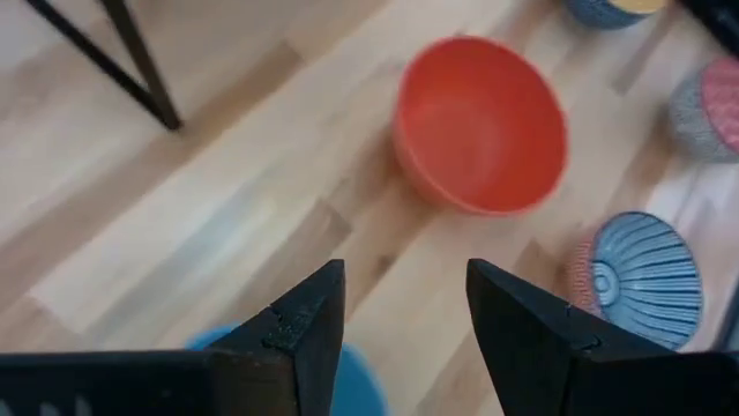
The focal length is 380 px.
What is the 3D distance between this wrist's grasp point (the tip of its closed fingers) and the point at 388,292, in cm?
20.9

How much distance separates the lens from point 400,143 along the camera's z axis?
28.2 cm

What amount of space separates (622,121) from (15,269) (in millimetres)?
589

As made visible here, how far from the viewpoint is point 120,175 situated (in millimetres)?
273

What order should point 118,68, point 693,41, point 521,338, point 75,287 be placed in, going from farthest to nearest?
point 693,41 → point 118,68 → point 75,287 → point 521,338

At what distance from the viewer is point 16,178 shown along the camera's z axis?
9.96 inches

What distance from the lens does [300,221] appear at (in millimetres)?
305

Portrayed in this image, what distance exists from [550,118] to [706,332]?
12.34 inches

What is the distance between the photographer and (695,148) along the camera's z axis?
1.391 feet

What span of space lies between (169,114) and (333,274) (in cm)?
24.9

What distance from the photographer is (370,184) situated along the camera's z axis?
33.1 cm

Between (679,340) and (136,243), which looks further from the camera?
(679,340)

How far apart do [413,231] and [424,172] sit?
8.0cm

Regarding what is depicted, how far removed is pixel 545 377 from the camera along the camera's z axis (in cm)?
6.7

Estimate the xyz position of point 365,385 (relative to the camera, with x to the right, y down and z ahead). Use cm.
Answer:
(-0.5, 11.1, 23.8)

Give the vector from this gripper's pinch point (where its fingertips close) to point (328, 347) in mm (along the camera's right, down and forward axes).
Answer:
(-20, 11, -27)

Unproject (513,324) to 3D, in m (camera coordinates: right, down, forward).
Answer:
(0.030, 0.024, 0.078)

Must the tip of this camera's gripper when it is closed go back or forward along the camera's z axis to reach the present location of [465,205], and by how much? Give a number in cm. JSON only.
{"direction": "forward", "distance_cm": 15.9}

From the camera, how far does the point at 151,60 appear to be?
0.23 metres

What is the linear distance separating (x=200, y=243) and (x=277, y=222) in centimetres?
5.9

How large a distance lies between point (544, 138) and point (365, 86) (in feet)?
0.55

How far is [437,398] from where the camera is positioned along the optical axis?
30.5 cm

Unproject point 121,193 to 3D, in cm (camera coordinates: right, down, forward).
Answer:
(-18.3, -1.3, 27.0)

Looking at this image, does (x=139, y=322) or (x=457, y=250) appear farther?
(x=457, y=250)

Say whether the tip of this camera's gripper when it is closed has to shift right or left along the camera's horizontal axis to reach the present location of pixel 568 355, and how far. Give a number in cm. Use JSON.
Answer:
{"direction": "right", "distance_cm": 2.2}

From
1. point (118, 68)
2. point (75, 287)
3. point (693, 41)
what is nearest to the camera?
point (75, 287)
